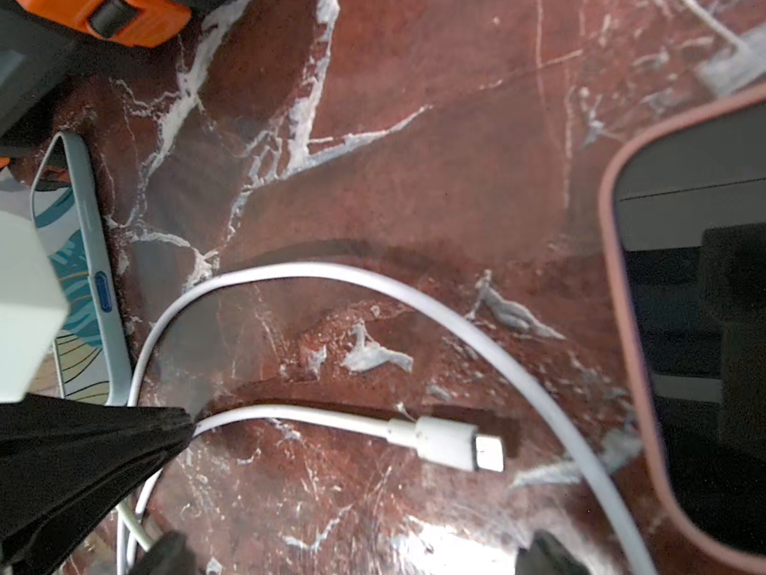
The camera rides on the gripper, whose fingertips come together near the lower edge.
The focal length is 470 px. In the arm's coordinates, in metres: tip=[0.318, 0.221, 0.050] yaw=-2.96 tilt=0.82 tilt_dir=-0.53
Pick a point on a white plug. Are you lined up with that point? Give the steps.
White plug: at (445, 441)
Where the gripper would land if lowered straight down: (449, 496)
Offset right in the image ≈ 0.002 m
Offset up in the image ≈ 0.015 m
Image right, in the arm's axes = (cos(yaw), sin(yaw)) = (cos(-2.96), sin(-2.96)) = (-0.984, -0.181)
Image up, in the arm's axes = (-sin(yaw), cos(yaw)) = (0.181, -0.984)
Move = offset right * image right + offset up * image up = 0.002 * (-0.984, -0.181) + 0.015 * (0.181, -0.984) = (0.001, -0.015) m
New position = tip + move = (0.318, 0.221) + (0.001, -0.015) = (0.319, 0.206) m
Length of the move = sqrt(0.001^2 + (-0.015)^2) = 0.015 m
Lined up (within 0.02 m)? 0.015 < 0.02, so yes
